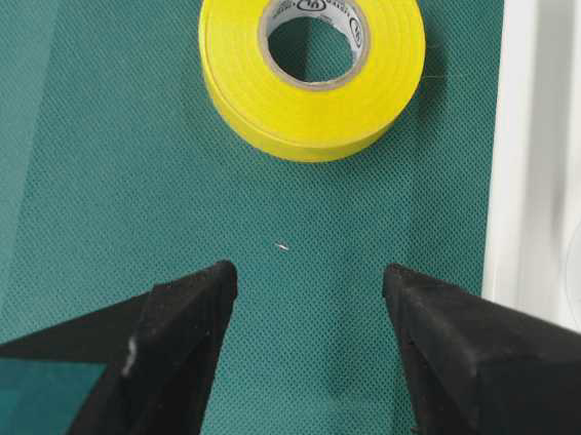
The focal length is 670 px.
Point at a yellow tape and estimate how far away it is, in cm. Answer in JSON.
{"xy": [295, 120], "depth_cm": 21.1}
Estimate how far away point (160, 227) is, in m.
0.221
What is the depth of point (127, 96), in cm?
22.4
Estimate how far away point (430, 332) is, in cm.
11.8
